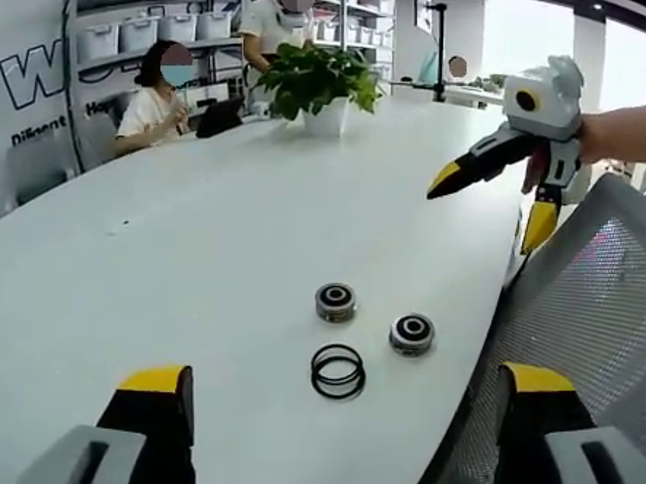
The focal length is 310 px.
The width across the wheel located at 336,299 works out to 39 millimeters.
